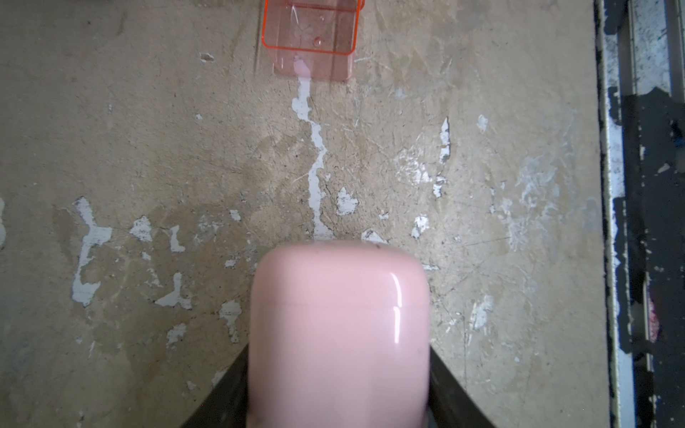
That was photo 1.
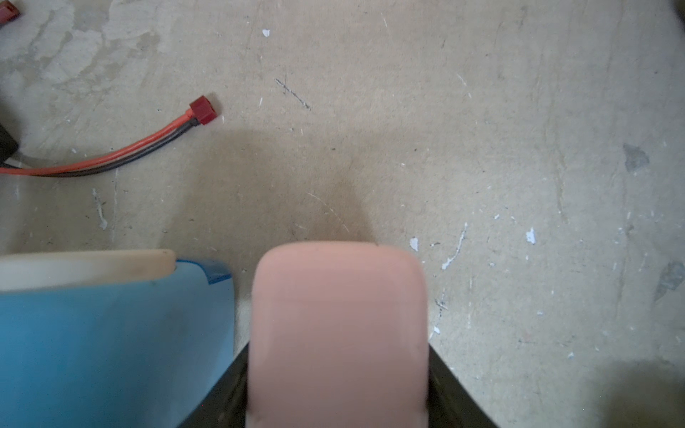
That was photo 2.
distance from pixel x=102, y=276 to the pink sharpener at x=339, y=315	3 inches
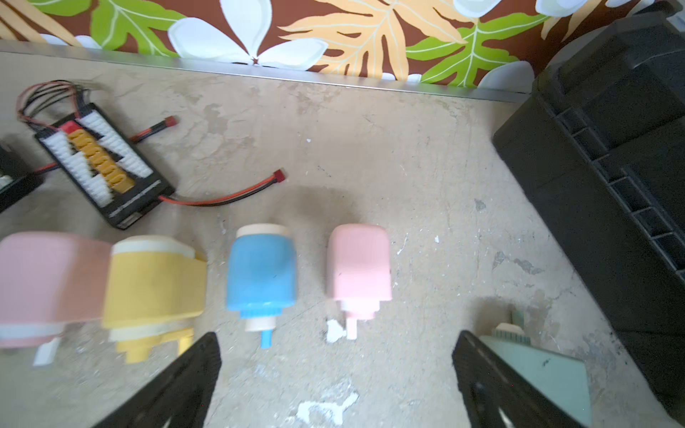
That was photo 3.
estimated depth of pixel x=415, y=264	12 inches
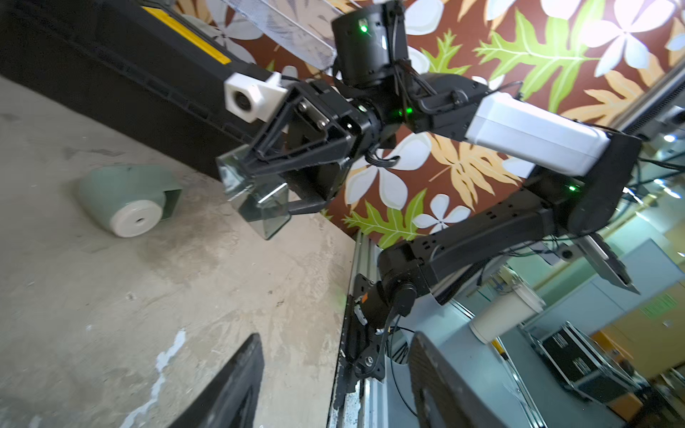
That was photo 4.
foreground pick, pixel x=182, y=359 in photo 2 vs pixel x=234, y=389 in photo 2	pixel x=234, y=389 in photo 2
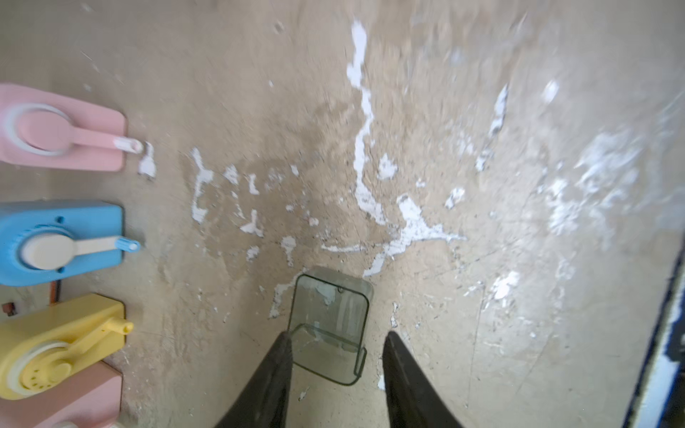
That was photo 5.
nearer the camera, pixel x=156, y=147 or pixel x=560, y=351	pixel x=560, y=351
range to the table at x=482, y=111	6 inches
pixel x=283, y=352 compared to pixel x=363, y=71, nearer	pixel x=283, y=352
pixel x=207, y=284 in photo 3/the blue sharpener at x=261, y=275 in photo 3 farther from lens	pixel x=207, y=284 in photo 3
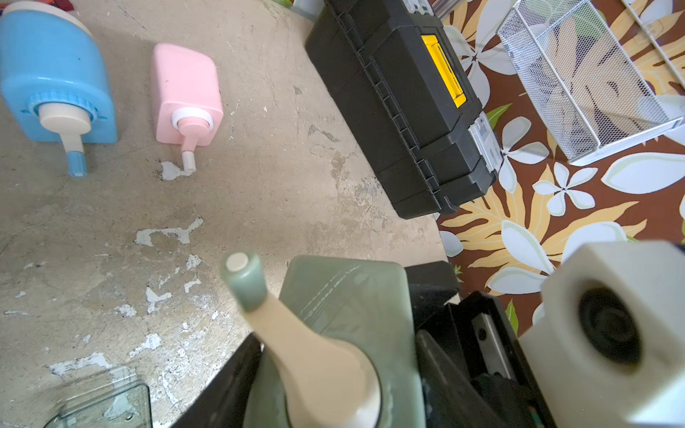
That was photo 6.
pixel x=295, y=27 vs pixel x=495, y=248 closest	pixel x=295, y=27
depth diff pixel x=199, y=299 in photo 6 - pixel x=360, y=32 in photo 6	-5 inches
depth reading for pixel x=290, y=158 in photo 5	7 inches
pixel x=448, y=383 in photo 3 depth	10 inches
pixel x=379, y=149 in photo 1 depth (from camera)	6 inches
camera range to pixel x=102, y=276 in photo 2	3 inches
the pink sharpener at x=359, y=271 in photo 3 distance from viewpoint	8 inches
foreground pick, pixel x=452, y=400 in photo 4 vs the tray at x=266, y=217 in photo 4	pixel x=452, y=400 in photo 4
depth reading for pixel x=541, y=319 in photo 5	6 inches
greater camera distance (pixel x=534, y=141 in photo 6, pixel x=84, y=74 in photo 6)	pixel x=534, y=141 in photo 6
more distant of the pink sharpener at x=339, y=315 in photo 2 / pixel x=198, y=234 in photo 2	pixel x=198, y=234 in photo 2
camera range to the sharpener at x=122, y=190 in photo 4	10 inches
